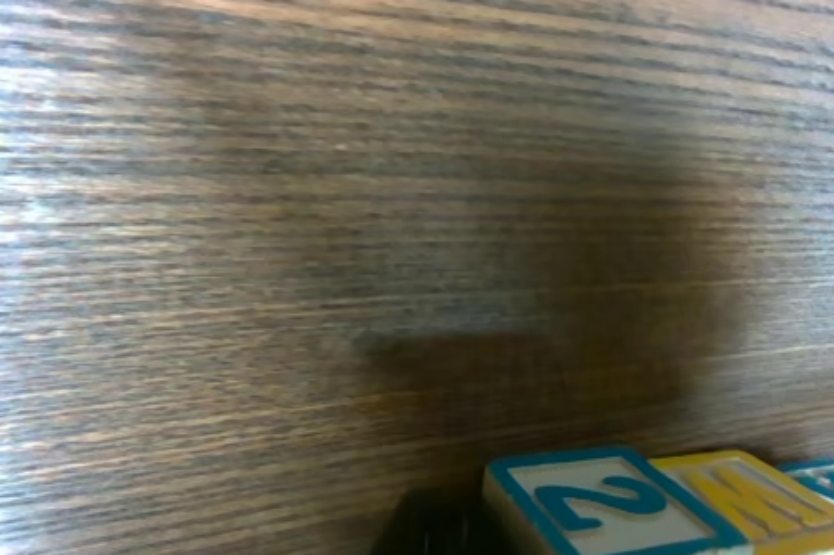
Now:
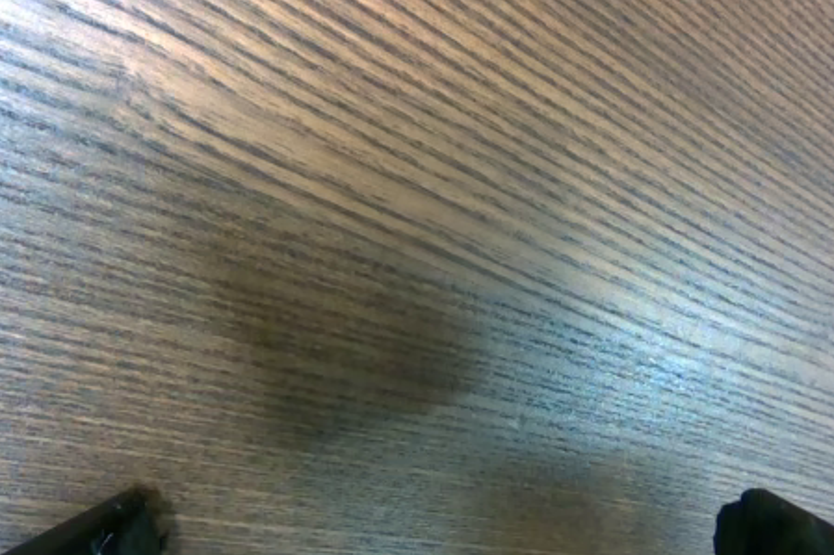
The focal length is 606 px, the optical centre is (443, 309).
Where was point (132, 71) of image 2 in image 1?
out of view
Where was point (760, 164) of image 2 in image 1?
out of view
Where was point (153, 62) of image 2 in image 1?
out of view
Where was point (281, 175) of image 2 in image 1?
out of view
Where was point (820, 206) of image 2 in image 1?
out of view
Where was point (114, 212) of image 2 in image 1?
out of view
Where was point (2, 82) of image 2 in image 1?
out of view
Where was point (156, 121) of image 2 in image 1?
out of view
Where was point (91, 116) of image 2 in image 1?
out of view
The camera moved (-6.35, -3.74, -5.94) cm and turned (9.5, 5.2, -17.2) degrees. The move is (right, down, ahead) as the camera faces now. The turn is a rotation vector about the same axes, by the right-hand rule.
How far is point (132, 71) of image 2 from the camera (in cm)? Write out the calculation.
Same point in image 1: out of view, so can't triangulate
Depth by eye: about 8.2 cm
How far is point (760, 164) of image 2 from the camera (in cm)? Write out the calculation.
Same point in image 1: out of view, so can't triangulate
Depth by eye: about 13.1 cm
